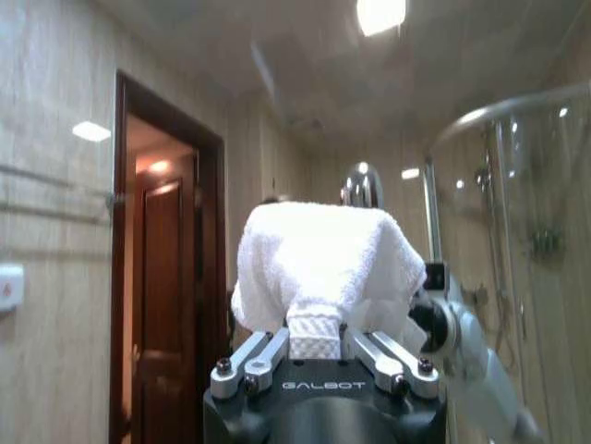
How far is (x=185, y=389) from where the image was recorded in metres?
2.049

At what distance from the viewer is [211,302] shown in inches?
80.58

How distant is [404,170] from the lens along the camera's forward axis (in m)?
2.780

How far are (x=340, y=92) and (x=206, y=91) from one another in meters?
0.975

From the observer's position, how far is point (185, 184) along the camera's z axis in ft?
7.269

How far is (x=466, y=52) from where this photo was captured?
1942 millimetres

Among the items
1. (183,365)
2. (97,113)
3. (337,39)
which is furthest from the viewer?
(183,365)

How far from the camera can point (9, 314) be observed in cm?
104.8

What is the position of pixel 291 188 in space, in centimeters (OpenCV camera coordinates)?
(-6.8, -24.9, 260.7)

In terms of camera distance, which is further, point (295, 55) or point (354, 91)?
point (354, 91)

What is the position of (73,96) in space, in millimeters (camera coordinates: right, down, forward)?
(-991, -426, 1302)

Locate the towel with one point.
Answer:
(323, 268)

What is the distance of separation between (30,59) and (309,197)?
223.6cm

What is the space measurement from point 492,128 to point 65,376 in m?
2.406

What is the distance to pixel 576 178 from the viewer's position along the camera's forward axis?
5.479 feet

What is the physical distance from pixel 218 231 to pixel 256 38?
0.966 meters

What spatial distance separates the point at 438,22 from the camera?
171.9cm

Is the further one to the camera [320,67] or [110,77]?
[320,67]
